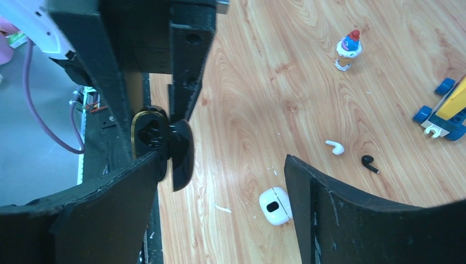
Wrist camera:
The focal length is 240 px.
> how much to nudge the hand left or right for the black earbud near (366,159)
It's 8.5 inches right.
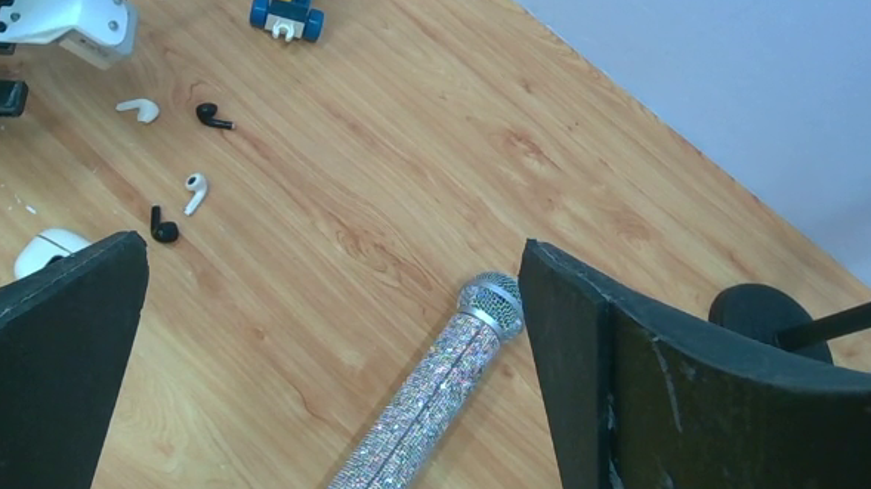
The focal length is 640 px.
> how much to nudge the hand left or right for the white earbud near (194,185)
It's 4.4 inches left.
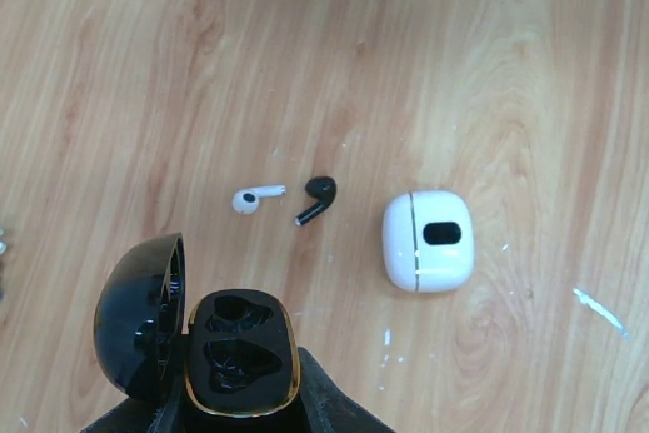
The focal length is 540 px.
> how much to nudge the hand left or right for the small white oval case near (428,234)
It's 3.6 inches right.
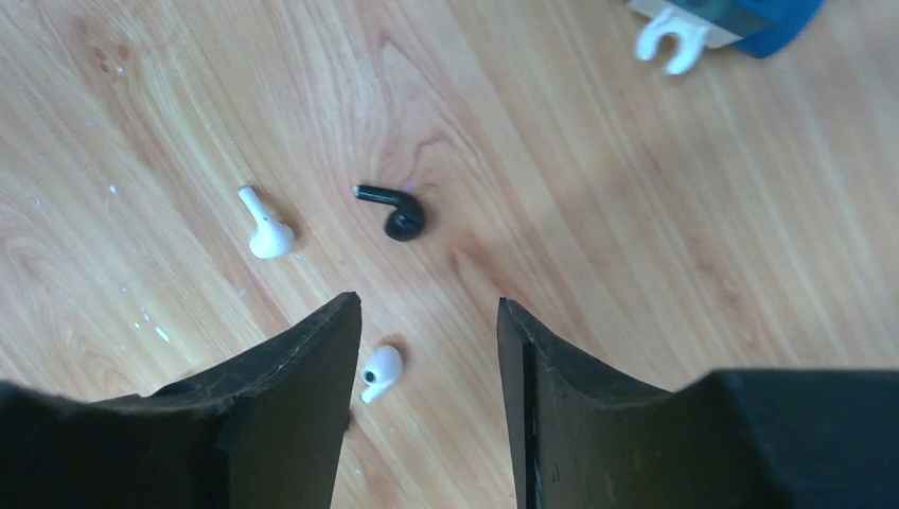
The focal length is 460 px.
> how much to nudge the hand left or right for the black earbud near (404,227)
It's 0.4 inches left.
